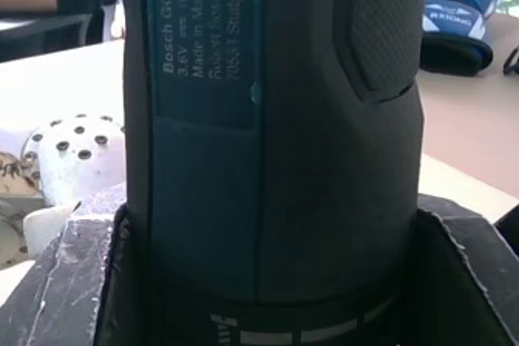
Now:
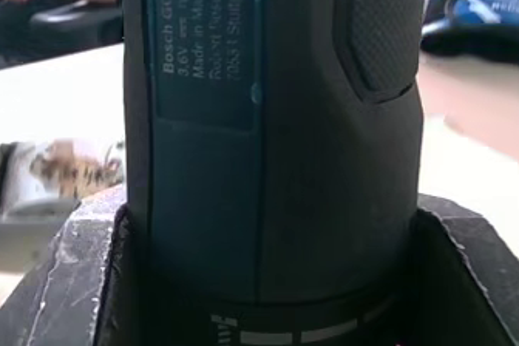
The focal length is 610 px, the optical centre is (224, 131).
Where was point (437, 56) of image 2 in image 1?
hidden
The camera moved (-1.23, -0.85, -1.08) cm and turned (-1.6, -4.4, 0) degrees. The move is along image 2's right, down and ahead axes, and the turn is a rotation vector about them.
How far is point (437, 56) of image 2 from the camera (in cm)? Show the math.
Match in image 1: hidden, so can't triangulate
Depth ≈ 61.2 cm
